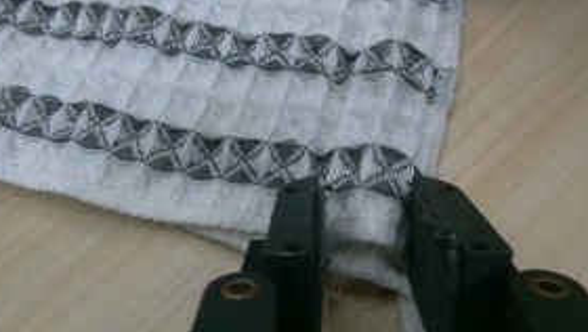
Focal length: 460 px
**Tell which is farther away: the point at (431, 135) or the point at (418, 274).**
The point at (431, 135).

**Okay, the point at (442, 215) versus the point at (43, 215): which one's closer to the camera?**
The point at (442, 215).

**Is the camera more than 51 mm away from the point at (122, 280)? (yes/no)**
Yes.

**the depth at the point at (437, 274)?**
74 mm.

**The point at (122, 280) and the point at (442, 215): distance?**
80 mm.

